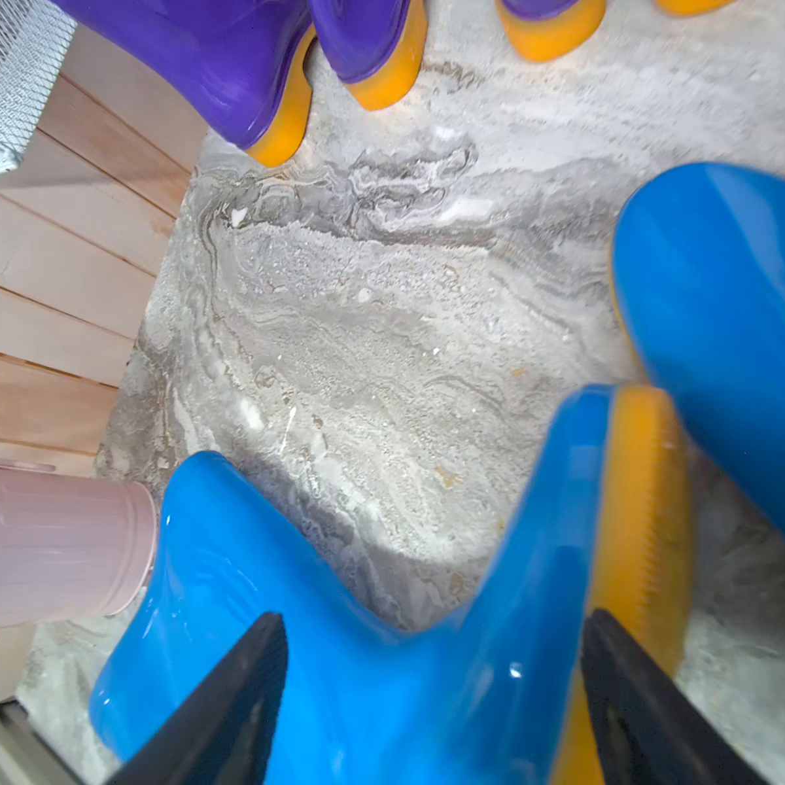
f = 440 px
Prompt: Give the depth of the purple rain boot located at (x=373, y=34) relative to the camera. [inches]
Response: 11 inches

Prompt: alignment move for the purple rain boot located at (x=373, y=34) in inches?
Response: left: 2 inches / up: 6 inches

